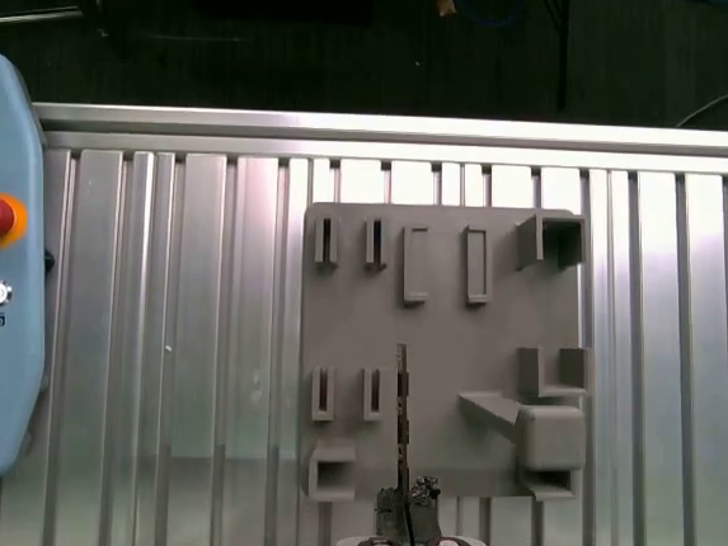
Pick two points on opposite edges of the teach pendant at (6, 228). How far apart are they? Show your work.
Real size ≈ 28.3 cm
Opposite edges: (6, 60), (6, 471)
Size in pixels = 471 − 60 = 411 px
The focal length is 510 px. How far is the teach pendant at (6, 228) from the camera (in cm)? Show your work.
Distance from the camera = focal length × real size ÷ size in pixels = 510 × 28.3 ÷ 411 = 35.1 cm
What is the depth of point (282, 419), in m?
0.372
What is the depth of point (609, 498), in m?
0.380
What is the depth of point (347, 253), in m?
0.377
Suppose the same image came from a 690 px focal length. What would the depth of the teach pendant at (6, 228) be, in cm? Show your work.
Distance from the camera = focal length × real size ÷ size in pixels = 690 × 28.3 ÷ 411 = 47.5 cm
